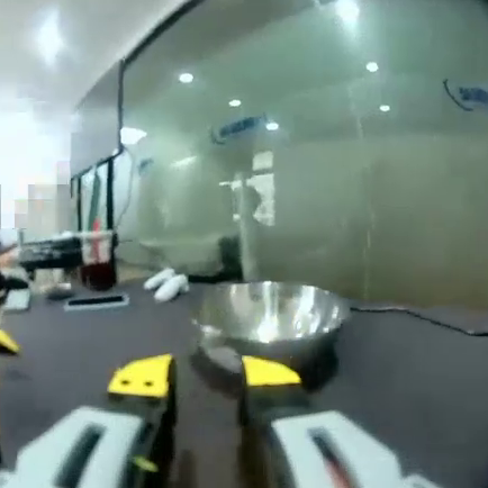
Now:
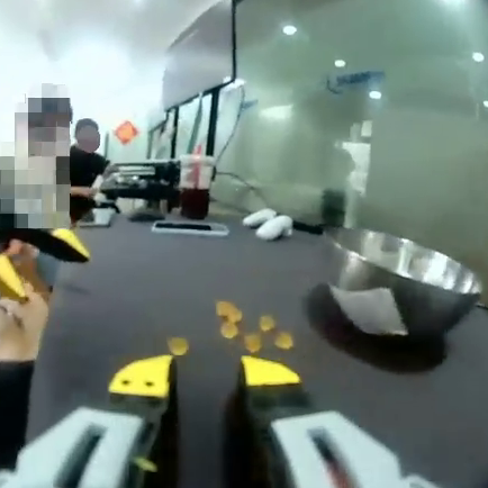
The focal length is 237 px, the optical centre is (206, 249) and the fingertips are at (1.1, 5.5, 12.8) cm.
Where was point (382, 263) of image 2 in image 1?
[253, 311]
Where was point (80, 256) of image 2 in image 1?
[10, 351]
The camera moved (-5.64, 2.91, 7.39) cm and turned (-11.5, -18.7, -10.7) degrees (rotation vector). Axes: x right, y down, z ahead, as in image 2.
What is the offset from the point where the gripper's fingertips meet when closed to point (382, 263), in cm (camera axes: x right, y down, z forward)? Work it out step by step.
Same point in image 1: (253, 311)
Lens distortion: too large to triangulate
Depth ≈ 23.2 cm
Right of the camera ≈ 21.6 cm
Down from the camera ≈ 1.7 cm
From the fingertips = (right, down, depth) − fingertips = (21.6, 1.7, 23.2) − (1.1, 5.5, 12.8) = (20.5, -3.8, 10.4) cm
Would closing now pinch that exact spot? no
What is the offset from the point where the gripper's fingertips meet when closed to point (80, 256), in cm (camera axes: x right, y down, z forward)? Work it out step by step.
Same point in image 1: (10, 351)
Lens distortion: too large to triangulate
Depth ≈ 21.5 cm
Right of the camera ≈ -12.8 cm
Down from the camera ≈ 0.7 cm
From the fingertips = (right, down, depth) − fingertips = (-12.8, 0.7, 21.5) − (1.1, 5.5, 12.8) = (-13.9, -4.8, 8.7) cm
Would closing now pinch that exact spot? no
